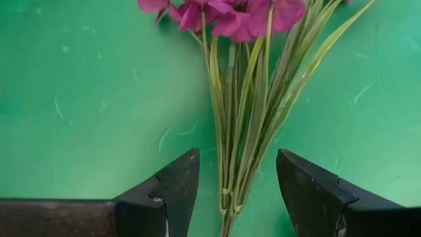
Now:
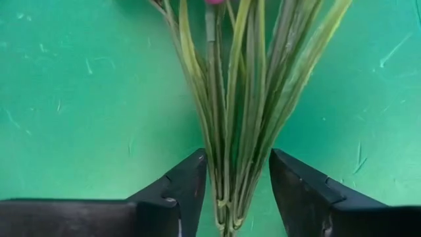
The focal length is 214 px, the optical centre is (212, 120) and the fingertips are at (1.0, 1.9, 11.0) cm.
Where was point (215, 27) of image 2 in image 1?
[235, 57]
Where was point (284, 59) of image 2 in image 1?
[283, 83]
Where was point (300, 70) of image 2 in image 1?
[293, 92]
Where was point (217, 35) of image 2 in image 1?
[236, 63]
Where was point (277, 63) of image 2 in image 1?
[277, 86]
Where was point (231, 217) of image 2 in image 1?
[232, 204]
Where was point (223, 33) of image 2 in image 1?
[240, 62]
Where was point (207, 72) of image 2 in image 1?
[226, 87]
